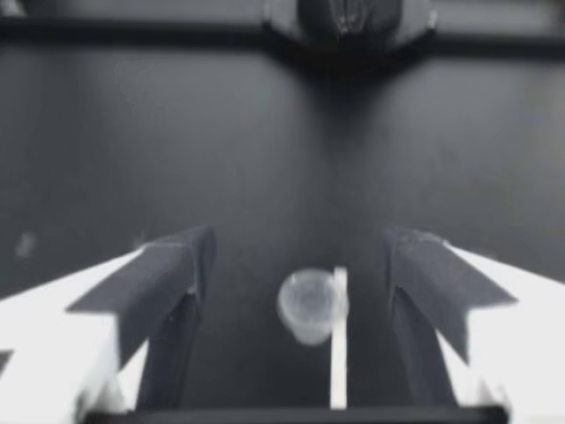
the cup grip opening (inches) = 1.6
